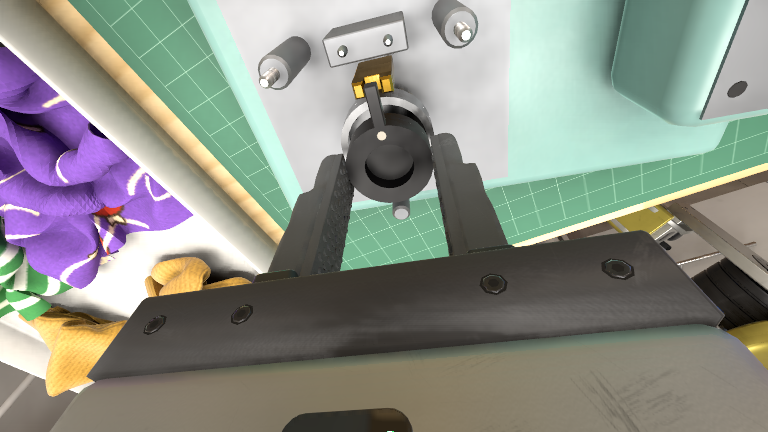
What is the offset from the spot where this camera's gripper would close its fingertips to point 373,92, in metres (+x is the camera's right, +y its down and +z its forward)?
(-0.007, -0.023, -0.025)

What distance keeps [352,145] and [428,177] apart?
37 millimetres

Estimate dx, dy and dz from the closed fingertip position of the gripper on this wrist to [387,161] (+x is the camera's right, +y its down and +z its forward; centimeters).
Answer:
(-0.1, -0.1, 0.1)

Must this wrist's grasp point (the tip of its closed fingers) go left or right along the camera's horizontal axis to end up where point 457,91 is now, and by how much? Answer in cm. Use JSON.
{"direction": "right", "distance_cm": 3.8}

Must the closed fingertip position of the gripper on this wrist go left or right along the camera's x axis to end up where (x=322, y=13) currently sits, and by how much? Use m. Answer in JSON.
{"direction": "left", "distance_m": 0.033}

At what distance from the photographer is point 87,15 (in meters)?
0.194

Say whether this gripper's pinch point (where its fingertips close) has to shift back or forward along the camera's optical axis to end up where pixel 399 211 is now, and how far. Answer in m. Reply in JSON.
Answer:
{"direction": "forward", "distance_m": 0.026}

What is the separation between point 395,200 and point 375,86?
0.177 feet

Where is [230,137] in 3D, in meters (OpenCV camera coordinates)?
(-0.114, -0.059, 0.241)

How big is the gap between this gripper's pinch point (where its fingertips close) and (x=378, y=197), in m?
0.017

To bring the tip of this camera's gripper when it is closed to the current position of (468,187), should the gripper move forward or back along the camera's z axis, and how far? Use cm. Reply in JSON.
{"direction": "back", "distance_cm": 4.6}

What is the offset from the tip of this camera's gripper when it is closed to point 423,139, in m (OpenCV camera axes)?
(0.014, -0.008, -0.013)

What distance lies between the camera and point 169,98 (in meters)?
0.224

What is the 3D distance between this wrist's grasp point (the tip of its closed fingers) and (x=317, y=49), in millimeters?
73

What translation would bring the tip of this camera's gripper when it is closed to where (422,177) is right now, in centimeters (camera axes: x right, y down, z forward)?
(1.5, 0.7, -0.2)

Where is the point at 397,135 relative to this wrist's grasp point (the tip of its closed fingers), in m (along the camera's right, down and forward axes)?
(0.003, -0.009, -0.015)

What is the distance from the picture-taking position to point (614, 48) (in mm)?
163

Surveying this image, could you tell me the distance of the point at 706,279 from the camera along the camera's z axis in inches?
18.00

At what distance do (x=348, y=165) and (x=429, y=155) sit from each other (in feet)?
0.119

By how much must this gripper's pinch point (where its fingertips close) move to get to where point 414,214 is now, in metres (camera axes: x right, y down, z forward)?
(0.024, 0.023, 0.132)
